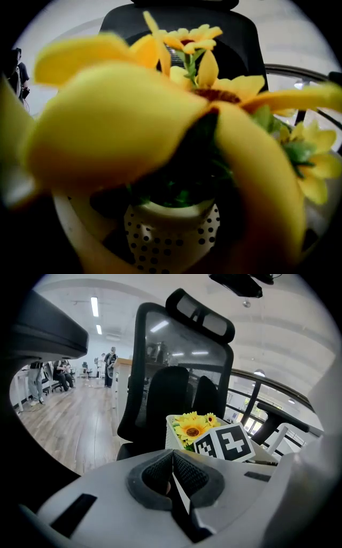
Question: camera to the basket at (x=172, y=434) longer than camera to pixel (x=195, y=382)? True or false?
Answer: false

Question: camera to pixel (x=157, y=336) longer than camera to pixel (x=191, y=474)? True or false?
Answer: true

Question: camera to pixel (x=218, y=388) longer than camera to pixel (x=235, y=369)? True or false?
Answer: false

Question: camera to pixel (x=119, y=366) longer than camera to pixel (x=107, y=452)? True or false?
Answer: false

